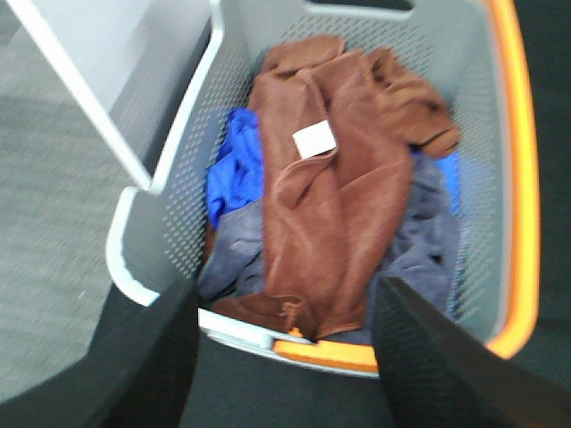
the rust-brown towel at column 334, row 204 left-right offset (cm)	right: 5
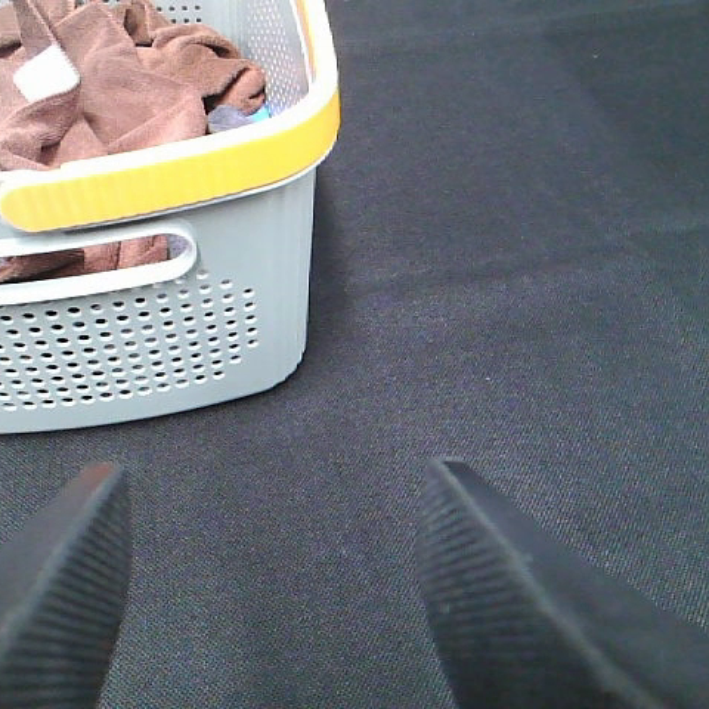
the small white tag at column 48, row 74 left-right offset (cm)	left: 13
